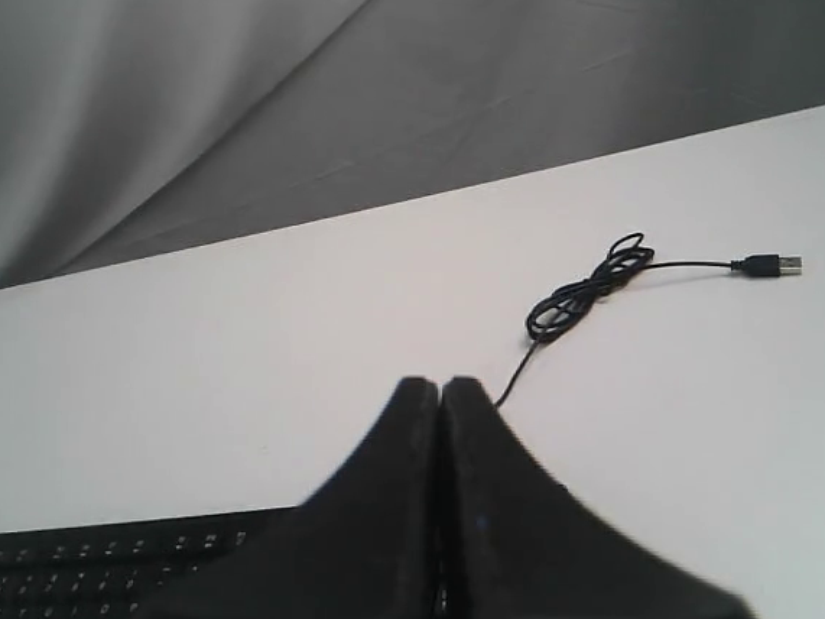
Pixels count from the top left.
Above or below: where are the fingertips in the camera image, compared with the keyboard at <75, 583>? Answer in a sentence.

The fingertips appear above the keyboard at <75, 583> in the camera image.

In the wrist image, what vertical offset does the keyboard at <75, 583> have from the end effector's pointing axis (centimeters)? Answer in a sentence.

Nudge it 22.6 cm down.

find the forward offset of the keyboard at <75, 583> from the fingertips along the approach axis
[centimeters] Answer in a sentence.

The keyboard at <75, 583> is 21.0 cm ahead.

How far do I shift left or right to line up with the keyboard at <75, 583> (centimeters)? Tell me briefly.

From here, 19.3 cm left.

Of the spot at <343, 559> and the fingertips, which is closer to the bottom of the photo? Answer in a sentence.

The spot at <343, 559> is nearer the bottom of the photo than the fingertips.

